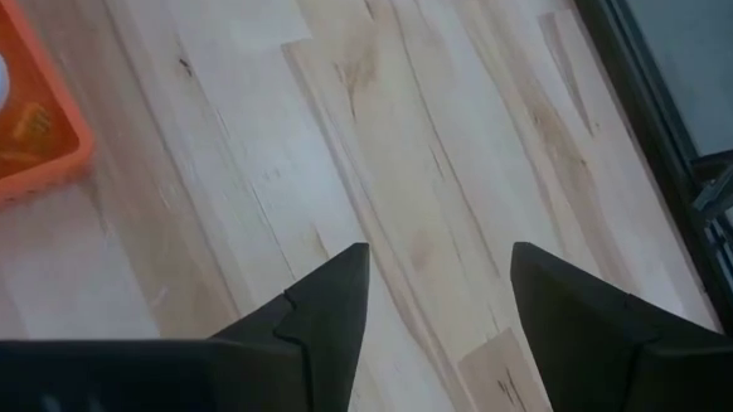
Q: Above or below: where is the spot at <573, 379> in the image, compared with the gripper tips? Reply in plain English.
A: The spot at <573, 379> appears below the gripper tips in the image.
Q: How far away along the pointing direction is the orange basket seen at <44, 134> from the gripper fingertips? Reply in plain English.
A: Approx. 49 mm.
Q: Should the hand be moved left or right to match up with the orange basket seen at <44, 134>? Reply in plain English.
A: It's left for the orange basket seen at <44, 134>.
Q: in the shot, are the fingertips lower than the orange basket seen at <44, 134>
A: Yes.
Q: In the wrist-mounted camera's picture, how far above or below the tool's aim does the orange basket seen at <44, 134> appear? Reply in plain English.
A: Jog 22 mm up.
